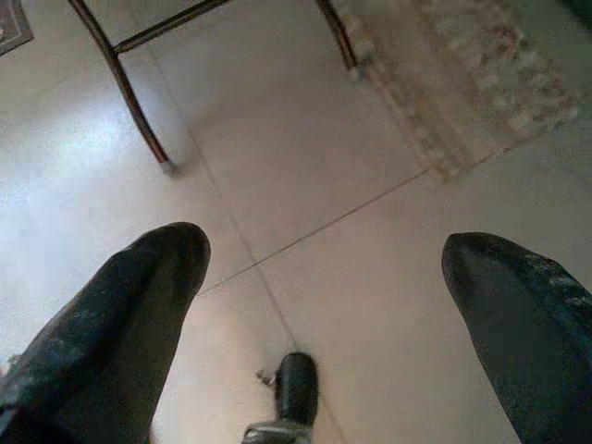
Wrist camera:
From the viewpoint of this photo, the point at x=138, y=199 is 74 centimetres away.
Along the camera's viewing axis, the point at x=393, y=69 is 75 centimetres out.
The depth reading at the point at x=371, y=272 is 66 centimetres.
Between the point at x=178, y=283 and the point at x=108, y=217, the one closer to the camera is the point at x=178, y=283.
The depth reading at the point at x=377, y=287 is 65 centimetres.
